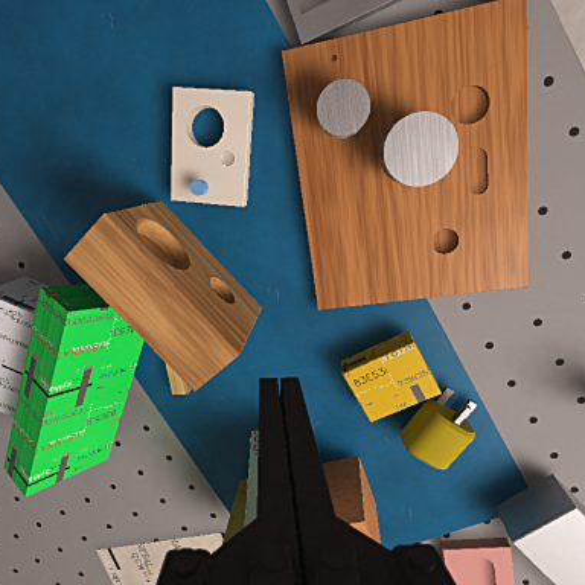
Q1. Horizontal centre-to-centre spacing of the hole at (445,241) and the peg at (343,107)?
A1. around 12.1 cm

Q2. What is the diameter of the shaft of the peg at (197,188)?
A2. around 1.1 cm

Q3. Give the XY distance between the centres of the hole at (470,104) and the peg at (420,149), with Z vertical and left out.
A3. around 4.6 cm

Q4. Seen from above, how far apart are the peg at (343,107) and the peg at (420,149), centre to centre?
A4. around 5.6 cm

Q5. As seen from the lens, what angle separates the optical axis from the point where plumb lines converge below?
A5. around 17°

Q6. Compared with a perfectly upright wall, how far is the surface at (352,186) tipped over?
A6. around 90°

